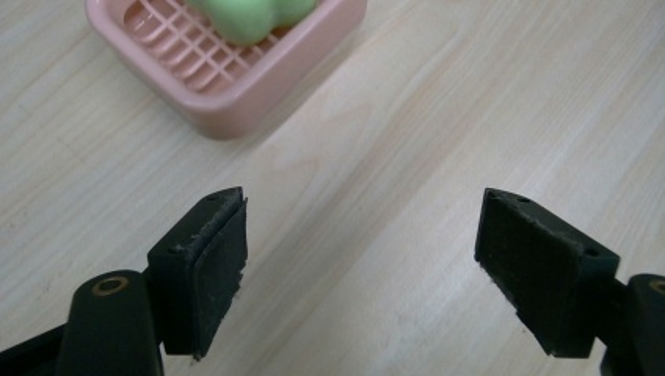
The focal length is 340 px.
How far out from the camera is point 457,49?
0.193m

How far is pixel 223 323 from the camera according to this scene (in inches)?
6.15

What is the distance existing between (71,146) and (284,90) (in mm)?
108

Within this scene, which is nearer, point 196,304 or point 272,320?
point 196,304

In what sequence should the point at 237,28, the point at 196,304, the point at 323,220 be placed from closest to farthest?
the point at 196,304 < the point at 237,28 < the point at 323,220

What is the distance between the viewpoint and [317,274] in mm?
164

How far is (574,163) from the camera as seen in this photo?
18.7 centimetres

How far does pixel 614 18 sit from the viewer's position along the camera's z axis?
20.6 centimetres

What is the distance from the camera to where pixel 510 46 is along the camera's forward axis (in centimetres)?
19.7

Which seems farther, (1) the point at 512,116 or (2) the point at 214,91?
(1) the point at 512,116

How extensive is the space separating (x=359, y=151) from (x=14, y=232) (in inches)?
6.57

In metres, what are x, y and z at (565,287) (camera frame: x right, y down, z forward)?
(0.047, 0.020, 0.068)

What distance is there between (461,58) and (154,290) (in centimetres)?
19.1

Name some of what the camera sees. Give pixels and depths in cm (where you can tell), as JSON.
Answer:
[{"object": "soap", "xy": [253, 18], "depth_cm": 14.1}, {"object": "dish", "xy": [228, 86]}]

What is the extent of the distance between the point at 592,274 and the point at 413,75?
0.478 ft

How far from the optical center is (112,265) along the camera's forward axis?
0.156 meters

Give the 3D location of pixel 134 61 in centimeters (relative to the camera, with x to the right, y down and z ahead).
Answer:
(-8.3, -5.3, 14.1)

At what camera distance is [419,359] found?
16.1cm
